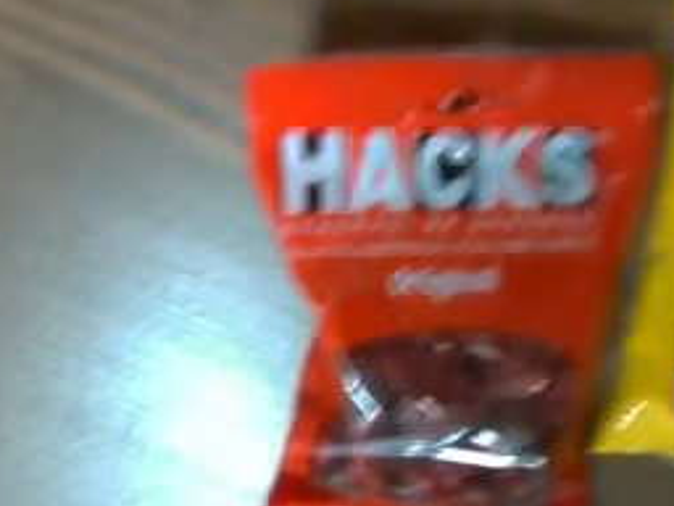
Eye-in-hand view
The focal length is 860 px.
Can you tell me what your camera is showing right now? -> The picture is a blurry close-up of a red bag labelled HACKS on a shiny, light greyish surface, with part of something yellow at the right edge.
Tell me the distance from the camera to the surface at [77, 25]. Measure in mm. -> 268
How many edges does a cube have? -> 12 edges
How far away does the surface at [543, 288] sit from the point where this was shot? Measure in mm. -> 240
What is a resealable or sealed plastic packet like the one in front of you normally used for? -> It is normally used to hold and protect its contents until they are needed.
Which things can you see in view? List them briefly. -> I can see a red HACKS packet with a clear window, part of a yellow item, and a shiny greyish surface.
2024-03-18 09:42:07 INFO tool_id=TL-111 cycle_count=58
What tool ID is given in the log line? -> TL-111
